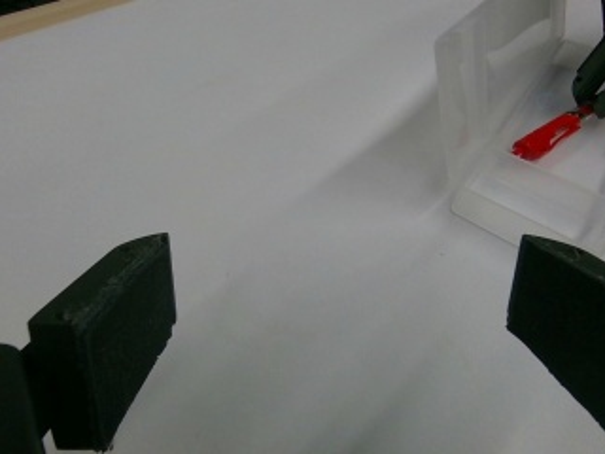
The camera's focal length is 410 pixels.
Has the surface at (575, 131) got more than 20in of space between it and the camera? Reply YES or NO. NO.
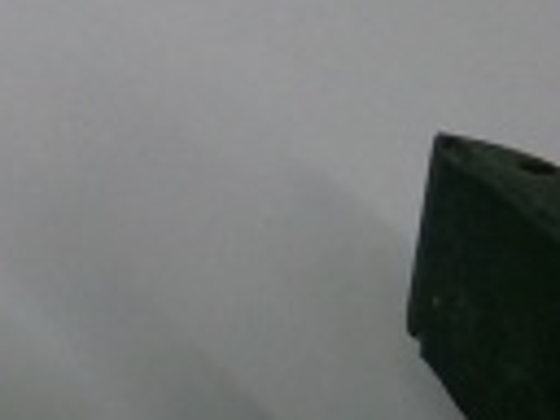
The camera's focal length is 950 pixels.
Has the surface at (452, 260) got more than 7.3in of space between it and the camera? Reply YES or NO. NO.
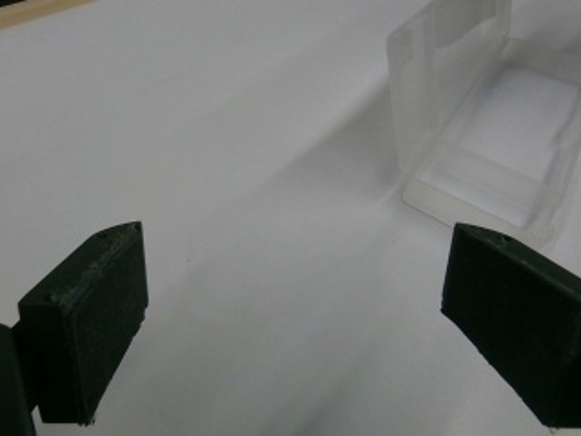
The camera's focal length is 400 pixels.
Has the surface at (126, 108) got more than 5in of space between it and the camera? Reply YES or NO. YES.
